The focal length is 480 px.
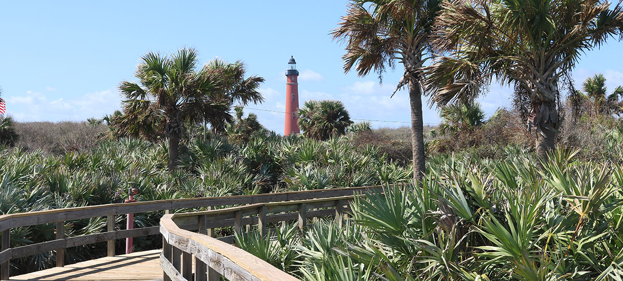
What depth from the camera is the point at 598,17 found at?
1102 centimetres

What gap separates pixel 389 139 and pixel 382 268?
21.7m

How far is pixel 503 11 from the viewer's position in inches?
418

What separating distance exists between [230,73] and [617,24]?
14992mm

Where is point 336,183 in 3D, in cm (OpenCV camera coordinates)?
(73, 124, 1390)

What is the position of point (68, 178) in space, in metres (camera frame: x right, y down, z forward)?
(-5.20, 0.82, 10.28)

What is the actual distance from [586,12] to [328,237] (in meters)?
9.29

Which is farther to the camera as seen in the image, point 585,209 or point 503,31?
point 503,31

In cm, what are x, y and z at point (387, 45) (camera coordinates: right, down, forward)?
(244, -308, 1555)

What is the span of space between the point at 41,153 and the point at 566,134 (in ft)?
59.6

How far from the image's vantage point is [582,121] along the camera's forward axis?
21172 mm

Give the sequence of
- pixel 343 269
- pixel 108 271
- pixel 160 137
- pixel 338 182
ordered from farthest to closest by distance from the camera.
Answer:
pixel 160 137, pixel 338 182, pixel 108 271, pixel 343 269

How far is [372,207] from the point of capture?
467cm

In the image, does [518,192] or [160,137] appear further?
[160,137]

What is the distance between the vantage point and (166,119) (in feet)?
53.8

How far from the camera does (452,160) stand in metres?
6.85

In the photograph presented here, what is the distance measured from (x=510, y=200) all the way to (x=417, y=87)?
11.5 metres

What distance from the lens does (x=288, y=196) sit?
991cm

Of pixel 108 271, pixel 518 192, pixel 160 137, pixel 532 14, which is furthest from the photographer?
pixel 160 137

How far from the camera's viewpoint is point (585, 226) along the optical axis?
13.3 feet

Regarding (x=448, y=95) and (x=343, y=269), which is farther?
(x=448, y=95)

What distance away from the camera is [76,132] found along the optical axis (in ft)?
115

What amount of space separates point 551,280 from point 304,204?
166 inches
